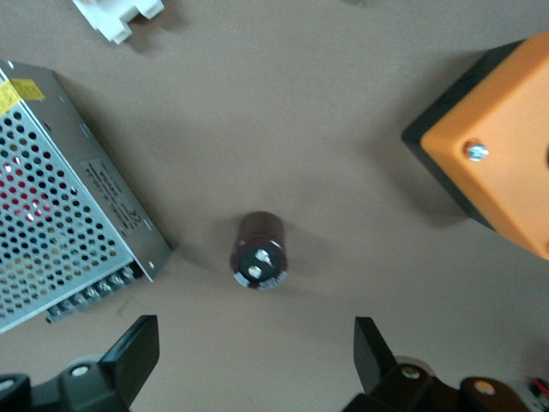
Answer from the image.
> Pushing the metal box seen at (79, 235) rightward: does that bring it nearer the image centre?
Yes.
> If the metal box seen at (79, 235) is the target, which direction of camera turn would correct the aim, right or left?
Left.
